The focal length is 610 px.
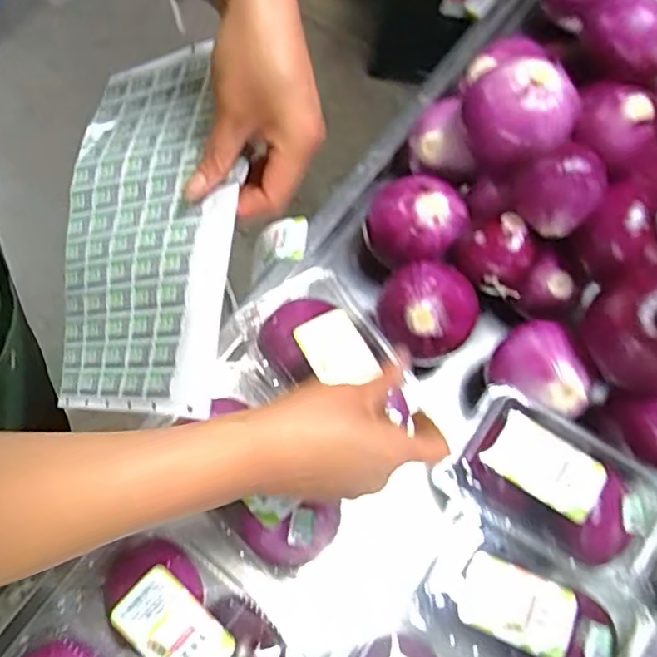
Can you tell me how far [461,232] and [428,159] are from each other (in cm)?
9.1

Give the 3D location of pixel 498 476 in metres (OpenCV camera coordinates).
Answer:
(0.134, 0.122, 0.491)

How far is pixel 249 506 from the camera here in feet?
1.429

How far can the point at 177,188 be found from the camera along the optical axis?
1.390ft

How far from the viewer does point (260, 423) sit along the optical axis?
313mm

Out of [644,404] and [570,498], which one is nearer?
[570,498]

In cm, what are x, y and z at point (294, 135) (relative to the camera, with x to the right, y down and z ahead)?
(-2.3, -11.2, 38.6)

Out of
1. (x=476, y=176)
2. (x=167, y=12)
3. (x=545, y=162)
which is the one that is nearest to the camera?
(x=545, y=162)

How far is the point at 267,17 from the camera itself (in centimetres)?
37.6

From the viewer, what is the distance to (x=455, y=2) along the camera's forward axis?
61.27 inches

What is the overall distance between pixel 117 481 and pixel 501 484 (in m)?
0.319

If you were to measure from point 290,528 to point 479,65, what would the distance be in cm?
50.6

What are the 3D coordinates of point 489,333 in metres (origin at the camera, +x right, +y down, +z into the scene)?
(0.158, 0.011, 0.635)

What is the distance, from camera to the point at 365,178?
25.50 inches

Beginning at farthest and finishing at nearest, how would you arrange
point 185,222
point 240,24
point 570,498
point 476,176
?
1. point 476,176
2. point 570,498
3. point 185,222
4. point 240,24

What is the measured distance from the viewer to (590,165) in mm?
531

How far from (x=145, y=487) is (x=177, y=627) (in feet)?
0.520

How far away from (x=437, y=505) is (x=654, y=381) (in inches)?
7.87

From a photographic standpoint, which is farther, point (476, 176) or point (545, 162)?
point (476, 176)

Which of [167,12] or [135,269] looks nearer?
[135,269]

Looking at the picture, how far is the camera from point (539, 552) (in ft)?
1.593

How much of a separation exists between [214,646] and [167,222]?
290 millimetres

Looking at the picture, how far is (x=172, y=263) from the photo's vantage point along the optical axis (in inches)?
16.01
